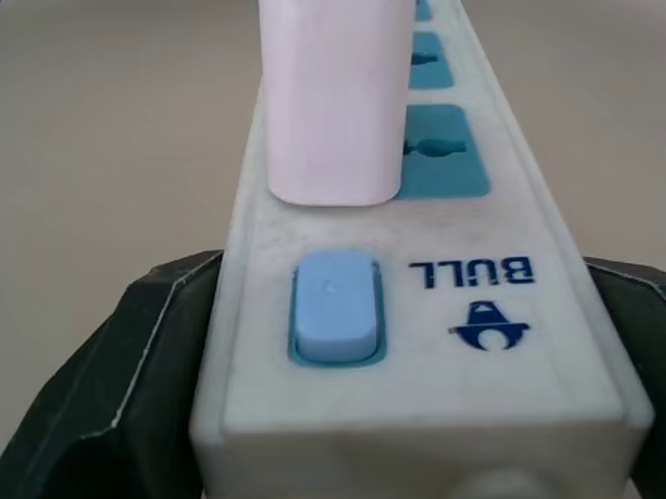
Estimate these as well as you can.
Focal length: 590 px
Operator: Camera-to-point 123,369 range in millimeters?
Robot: 64
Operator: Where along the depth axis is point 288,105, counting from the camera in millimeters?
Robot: 82
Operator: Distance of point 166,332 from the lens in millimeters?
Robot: 70
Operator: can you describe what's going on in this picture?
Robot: a gripper with dark fingers is positioned around the end of a white power strip. the strip has teal sockets, a blue switch and some dark blue branding, and something white is plugged in or sitting on top of it. the background is a plain beige-grey surface.
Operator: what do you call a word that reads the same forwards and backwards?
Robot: it's called a palindrome.
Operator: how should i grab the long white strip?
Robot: hold it by its sides, clear of the sockets
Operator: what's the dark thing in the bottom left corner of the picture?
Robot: it looks like one of the gripper's own fingers.
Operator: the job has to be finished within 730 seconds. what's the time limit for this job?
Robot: the limit is 730 seconds.
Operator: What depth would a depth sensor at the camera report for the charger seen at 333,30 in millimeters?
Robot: 75
